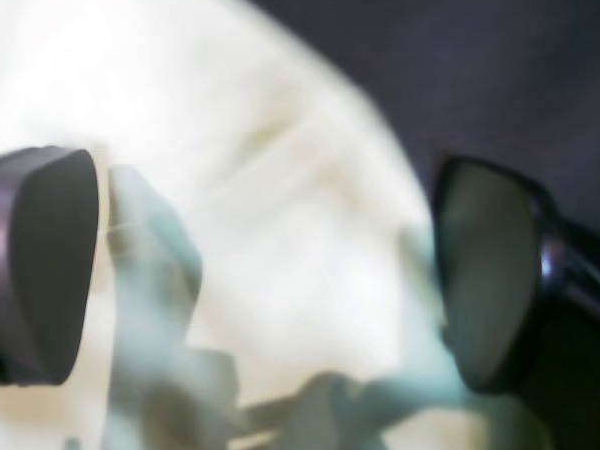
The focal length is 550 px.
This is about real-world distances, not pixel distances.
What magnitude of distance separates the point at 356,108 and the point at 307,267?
3.5 cm

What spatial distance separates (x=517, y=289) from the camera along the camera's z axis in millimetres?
74

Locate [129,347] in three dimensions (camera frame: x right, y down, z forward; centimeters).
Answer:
(-3.8, 2.7, 11.9)

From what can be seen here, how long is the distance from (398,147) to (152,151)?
5.0cm

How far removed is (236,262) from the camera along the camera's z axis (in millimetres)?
109

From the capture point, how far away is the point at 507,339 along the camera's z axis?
0.076m

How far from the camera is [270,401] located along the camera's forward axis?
108 mm

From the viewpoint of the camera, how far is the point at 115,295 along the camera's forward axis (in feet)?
0.380

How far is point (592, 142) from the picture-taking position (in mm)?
112

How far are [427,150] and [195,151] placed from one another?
1.86 inches

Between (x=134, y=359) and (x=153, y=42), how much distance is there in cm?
6.8

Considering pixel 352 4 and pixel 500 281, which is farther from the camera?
pixel 352 4

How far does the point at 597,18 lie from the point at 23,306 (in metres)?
0.114

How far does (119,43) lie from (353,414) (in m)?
0.088

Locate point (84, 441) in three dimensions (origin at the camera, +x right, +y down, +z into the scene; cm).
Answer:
(-5.7, 5.7, 13.9)

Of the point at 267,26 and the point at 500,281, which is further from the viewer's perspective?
the point at 267,26

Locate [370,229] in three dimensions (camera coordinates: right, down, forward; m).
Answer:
(0.013, 0.001, 0.104)

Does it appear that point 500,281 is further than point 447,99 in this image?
No

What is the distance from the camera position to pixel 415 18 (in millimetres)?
117

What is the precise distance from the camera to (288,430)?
0.108m

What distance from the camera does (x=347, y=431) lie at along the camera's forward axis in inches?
4.14
